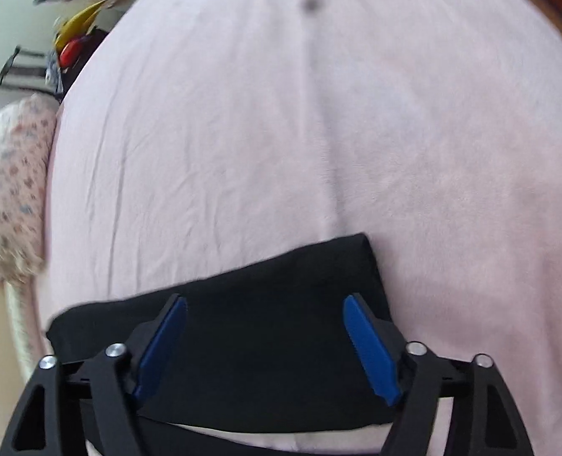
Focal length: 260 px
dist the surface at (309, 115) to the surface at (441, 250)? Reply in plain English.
Estimated: 11.6 cm.
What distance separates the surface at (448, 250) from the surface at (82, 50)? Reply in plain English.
180.9 cm
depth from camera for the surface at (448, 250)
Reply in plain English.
About 11.8 cm.
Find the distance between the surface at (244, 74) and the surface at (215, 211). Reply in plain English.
I get 11.5 cm.
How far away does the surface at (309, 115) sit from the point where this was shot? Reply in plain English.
Roughly 15.9 cm.
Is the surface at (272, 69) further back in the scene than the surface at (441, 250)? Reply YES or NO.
YES
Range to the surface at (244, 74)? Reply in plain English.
Roughly 18.2 cm from the viewpoint.
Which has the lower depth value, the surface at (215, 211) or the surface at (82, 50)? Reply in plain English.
That would be the surface at (215, 211).
